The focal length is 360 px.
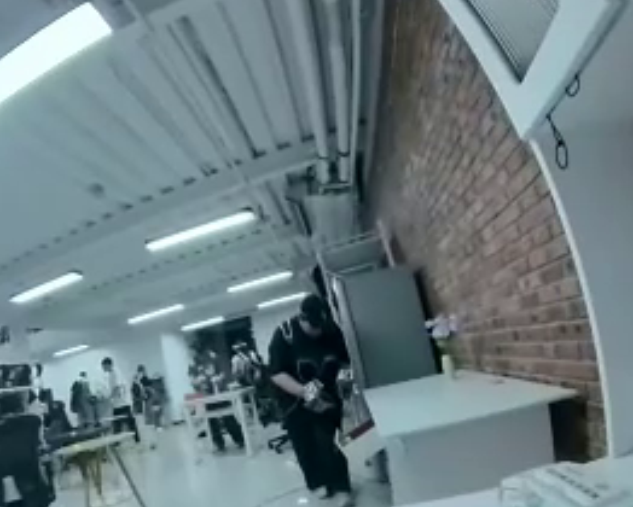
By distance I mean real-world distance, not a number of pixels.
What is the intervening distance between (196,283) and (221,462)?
6.718 feet

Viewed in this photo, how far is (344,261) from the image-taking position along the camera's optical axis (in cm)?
319.7

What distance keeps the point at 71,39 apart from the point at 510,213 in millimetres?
1849

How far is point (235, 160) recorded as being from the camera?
3302 millimetres

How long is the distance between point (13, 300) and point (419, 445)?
4.554 m

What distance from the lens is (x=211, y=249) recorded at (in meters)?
4.066

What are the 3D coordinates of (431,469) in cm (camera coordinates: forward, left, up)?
(95.0, -36.2, -60.0)

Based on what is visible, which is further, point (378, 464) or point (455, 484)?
point (378, 464)

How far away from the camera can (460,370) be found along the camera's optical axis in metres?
1.996

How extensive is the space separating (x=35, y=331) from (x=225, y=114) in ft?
11.229

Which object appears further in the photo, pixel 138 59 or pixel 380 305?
pixel 380 305

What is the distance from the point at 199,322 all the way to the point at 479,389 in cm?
321.1

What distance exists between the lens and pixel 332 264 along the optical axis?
3181 millimetres

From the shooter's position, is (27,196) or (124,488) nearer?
(124,488)

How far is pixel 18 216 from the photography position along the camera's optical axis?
105.64 inches

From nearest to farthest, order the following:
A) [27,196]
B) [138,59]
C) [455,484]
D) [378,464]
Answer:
[455,484], [138,59], [378,464], [27,196]

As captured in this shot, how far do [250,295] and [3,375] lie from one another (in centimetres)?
333.0

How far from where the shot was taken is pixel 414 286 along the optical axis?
2.547m

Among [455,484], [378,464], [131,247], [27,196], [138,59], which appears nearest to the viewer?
[455,484]

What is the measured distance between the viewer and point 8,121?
6.019 ft

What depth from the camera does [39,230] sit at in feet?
9.924

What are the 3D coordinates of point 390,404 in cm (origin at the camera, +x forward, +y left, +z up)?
(148.9, -33.5, -62.4)

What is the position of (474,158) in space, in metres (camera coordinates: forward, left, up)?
(1.458, -0.614, 0.378)
